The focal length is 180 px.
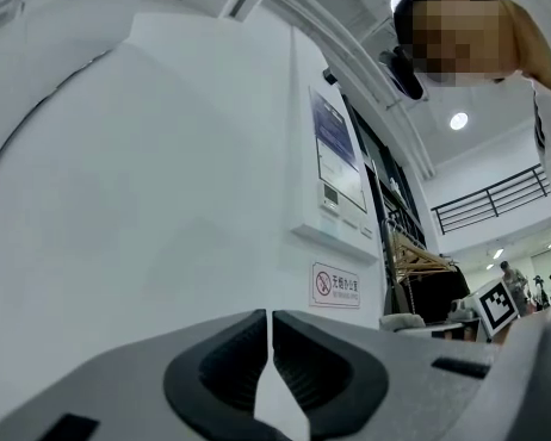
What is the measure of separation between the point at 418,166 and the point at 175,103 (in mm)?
5895

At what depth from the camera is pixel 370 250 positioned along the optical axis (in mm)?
609

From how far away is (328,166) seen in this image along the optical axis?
24.06 inches

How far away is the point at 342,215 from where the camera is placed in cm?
55.4

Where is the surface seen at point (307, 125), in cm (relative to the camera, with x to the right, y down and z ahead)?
(12.0, -35.6, 62.8)

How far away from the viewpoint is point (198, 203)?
318 mm

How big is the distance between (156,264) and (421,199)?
5.082 meters

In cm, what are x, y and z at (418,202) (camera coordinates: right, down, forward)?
(344.3, -46.0, 372.2)

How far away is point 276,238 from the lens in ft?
1.354

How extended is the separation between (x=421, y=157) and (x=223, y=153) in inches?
222.71

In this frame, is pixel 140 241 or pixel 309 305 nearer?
pixel 140 241

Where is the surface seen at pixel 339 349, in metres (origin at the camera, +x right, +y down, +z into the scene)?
(0.027, 0.053, 0.062)

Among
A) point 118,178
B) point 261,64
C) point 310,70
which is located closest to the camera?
point 118,178

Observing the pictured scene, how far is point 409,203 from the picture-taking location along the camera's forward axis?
357.0 cm

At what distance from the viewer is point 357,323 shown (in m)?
0.511

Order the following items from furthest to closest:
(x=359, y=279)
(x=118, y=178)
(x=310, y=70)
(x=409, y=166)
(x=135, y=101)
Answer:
1. (x=409, y=166)
2. (x=310, y=70)
3. (x=359, y=279)
4. (x=135, y=101)
5. (x=118, y=178)

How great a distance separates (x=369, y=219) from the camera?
701 mm

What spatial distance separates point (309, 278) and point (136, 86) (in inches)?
24.65

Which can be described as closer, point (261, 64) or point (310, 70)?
point (261, 64)

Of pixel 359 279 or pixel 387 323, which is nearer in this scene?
pixel 387 323

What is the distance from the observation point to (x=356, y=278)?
1.905 ft

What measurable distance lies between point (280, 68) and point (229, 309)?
43.77 inches

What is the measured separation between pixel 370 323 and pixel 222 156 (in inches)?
28.28
